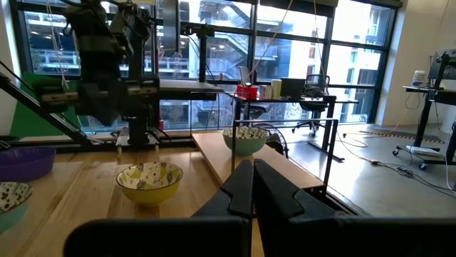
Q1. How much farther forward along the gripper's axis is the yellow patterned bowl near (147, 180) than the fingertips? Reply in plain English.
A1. The forward distance from the fingertips along the approach axis to the yellow patterned bowl near (147, 180) is 316 millimeters.

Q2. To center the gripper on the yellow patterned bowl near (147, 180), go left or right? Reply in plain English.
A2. The yellow patterned bowl near (147, 180) lies to the gripper's left.

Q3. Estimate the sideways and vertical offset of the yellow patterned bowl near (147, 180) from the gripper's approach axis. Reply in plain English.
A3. To center the yellow patterned bowl near (147, 180) on the tool axis, the gripper moves 187 millimeters to the left and 211 millimeters down.

